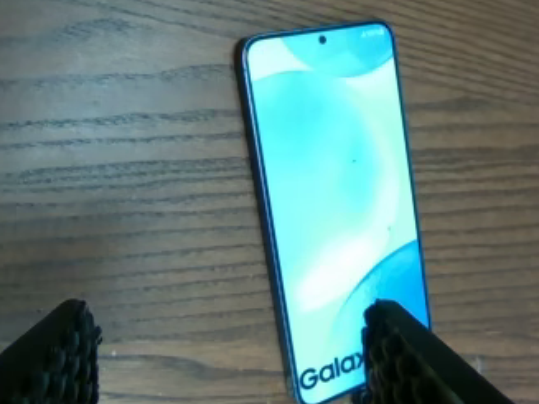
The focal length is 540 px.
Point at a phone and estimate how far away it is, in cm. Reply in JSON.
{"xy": [322, 101], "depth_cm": 22.5}
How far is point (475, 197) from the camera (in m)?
0.273
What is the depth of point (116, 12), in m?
0.200
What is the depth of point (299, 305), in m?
0.225
